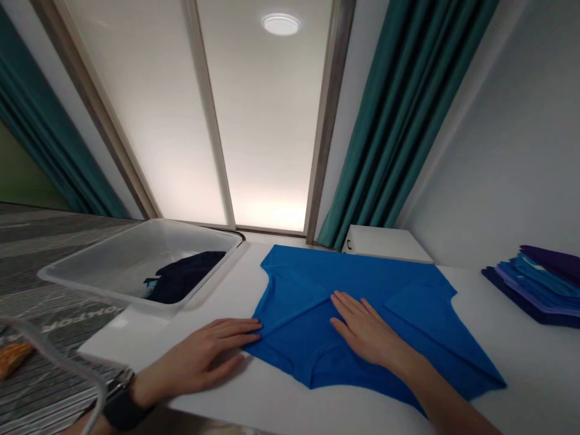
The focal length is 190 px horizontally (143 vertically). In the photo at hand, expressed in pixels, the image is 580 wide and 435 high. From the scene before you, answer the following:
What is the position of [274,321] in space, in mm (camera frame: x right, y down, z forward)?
(-30, 271, 366)

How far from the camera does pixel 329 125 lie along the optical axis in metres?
1.16

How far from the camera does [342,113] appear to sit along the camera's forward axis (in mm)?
1087

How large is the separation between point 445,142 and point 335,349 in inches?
56.46

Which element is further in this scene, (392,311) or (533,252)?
(533,252)

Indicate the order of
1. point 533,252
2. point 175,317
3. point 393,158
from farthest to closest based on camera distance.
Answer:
point 393,158 > point 533,252 > point 175,317

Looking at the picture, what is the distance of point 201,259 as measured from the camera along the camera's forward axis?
62.0 centimetres

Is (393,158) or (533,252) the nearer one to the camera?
(533,252)

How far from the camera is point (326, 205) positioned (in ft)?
4.82

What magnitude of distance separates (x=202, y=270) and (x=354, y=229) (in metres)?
1.07

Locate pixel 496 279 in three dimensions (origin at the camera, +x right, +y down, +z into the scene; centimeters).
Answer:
(57.9, 23.2, 50.5)

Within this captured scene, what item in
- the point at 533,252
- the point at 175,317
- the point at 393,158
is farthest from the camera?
the point at 393,158

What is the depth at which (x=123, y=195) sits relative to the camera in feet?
6.49

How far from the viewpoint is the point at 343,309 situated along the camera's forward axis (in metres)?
0.36

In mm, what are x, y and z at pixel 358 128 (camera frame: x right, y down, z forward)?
(381, -653, 1045)

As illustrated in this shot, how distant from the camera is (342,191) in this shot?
130.2 centimetres

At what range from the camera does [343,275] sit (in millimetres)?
492

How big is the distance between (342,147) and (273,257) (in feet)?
3.32

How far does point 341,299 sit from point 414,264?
32.9cm

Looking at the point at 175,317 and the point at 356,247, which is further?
the point at 356,247

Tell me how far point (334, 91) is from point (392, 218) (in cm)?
110.2

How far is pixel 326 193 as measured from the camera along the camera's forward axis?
1.41m

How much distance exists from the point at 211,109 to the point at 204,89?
13.0 cm
